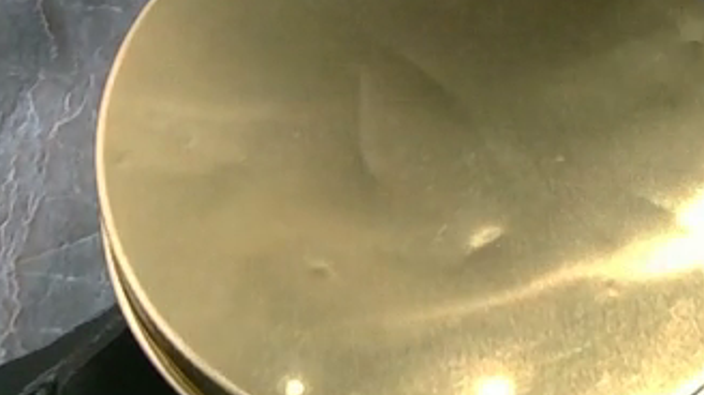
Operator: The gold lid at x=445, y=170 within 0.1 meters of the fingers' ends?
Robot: Yes.
